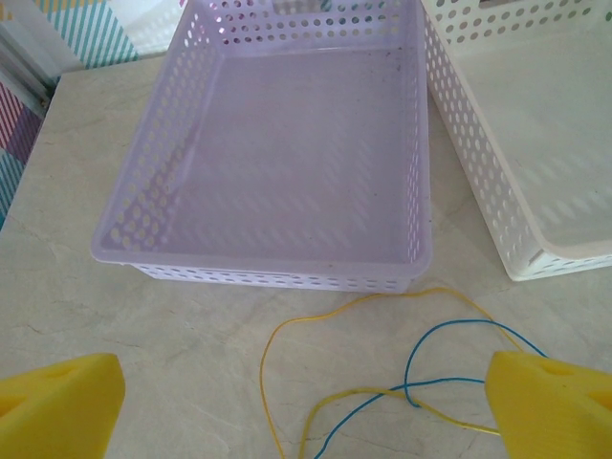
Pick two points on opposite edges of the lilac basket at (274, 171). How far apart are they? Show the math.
Actual span ≈ 25.1 cm
Edge pixels: (132, 145), (427, 145)
Span in pixels = 427 − 132 = 295 px
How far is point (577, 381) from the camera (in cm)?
7.3
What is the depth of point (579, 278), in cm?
29.7
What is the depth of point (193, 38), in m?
0.424
